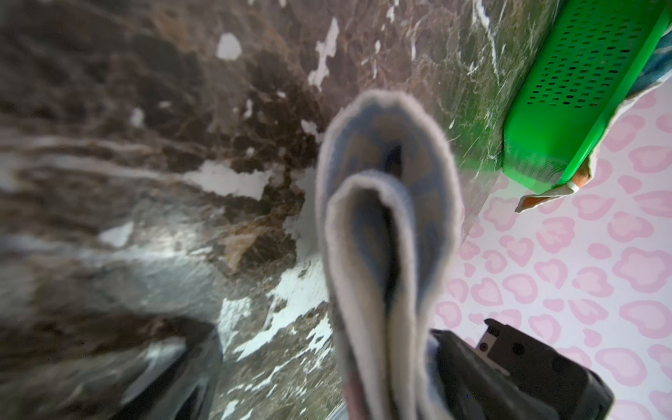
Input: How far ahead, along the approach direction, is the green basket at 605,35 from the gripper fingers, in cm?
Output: About 26.5 cm
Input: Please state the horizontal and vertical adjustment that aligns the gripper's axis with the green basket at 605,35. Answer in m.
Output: Right 0.331 m / up 0.134 m
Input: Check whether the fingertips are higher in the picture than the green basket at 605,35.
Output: No
